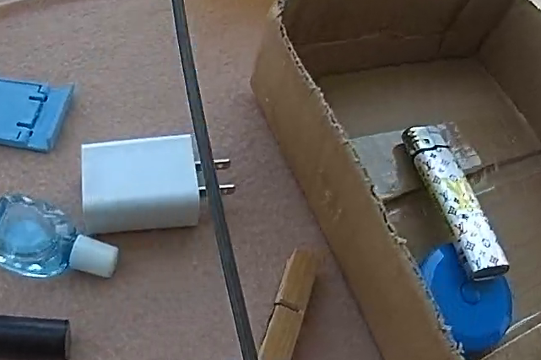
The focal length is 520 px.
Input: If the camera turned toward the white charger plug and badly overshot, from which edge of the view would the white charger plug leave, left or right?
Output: Right.
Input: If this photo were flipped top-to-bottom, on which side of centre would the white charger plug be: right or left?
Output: Left.
